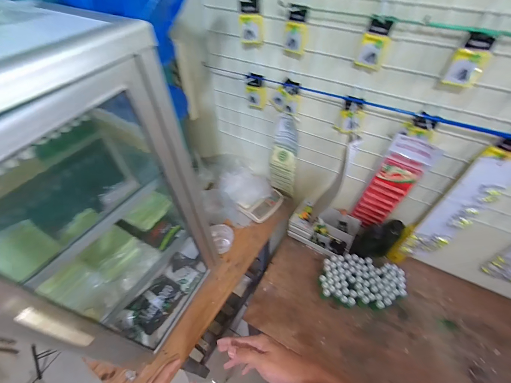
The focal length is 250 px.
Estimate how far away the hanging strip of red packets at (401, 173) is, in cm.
74.0
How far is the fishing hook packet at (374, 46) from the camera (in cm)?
53.2
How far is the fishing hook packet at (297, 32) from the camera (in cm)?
58.6
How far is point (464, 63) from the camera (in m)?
0.469
